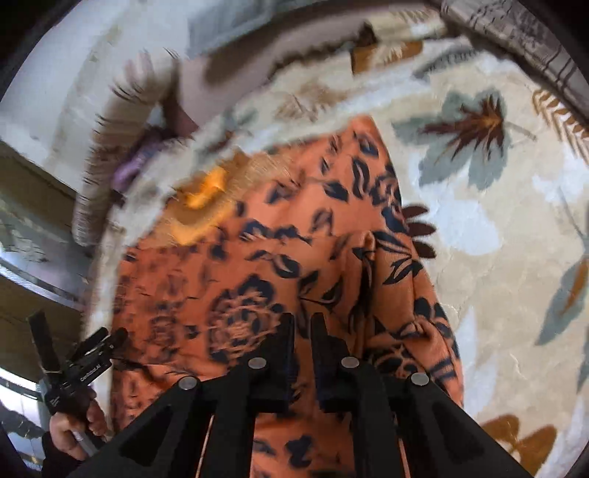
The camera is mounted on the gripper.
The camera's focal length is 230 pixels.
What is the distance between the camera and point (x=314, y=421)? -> 0.114 metres
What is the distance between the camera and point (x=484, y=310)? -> 0.100 metres
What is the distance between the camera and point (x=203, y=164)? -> 0.355 metres
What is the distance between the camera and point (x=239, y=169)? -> 0.253 metres
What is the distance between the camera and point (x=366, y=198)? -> 0.153 metres
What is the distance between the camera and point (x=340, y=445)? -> 0.099 metres
